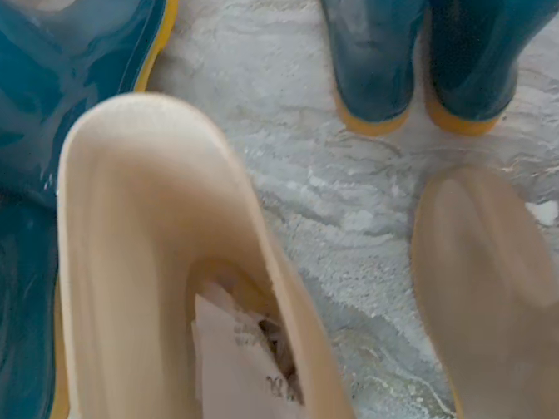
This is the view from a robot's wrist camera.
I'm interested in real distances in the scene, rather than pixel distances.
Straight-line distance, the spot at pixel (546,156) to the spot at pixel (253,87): 23.6cm.
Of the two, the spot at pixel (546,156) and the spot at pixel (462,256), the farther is the spot at pixel (546,156).
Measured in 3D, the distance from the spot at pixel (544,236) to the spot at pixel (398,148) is 11.7cm.
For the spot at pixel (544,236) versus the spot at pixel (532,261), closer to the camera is the spot at pixel (532,261).
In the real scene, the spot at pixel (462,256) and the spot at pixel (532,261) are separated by 4.0cm, point to point.
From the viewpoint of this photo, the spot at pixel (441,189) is 40.1cm away.
